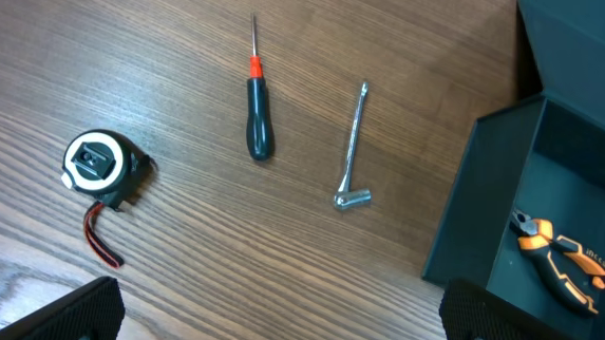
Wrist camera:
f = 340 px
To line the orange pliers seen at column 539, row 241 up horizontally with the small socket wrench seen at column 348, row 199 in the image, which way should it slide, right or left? left
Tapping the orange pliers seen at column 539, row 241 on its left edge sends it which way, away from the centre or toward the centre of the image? away from the centre
